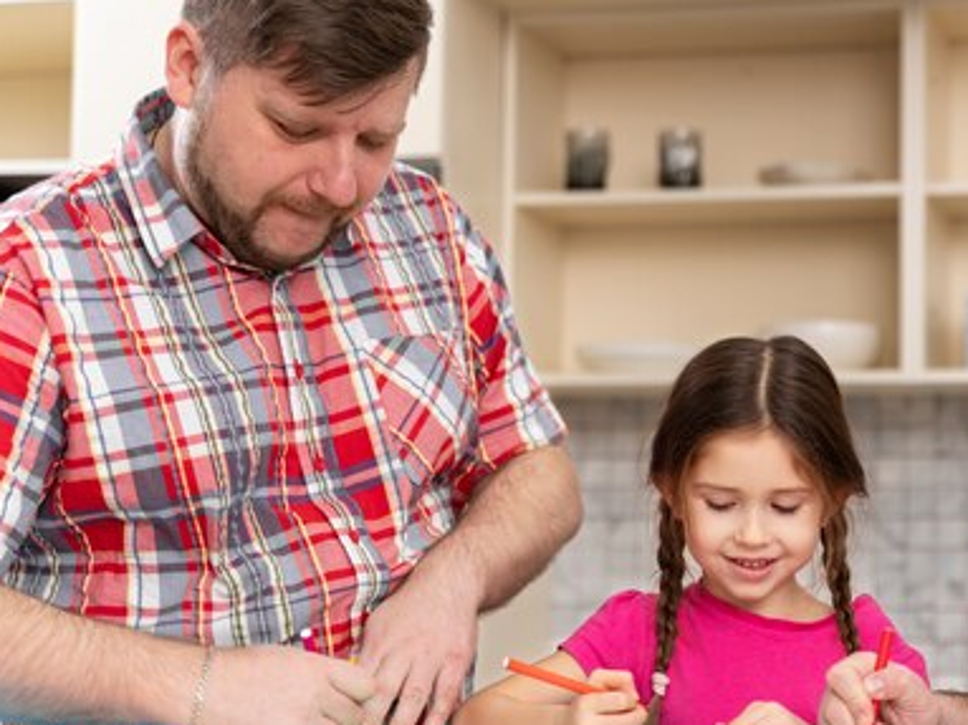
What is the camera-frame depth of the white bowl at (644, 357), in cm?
374.4
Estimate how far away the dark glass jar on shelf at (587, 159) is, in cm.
390.2
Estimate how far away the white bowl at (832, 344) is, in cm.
367.4
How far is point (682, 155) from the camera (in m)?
3.86
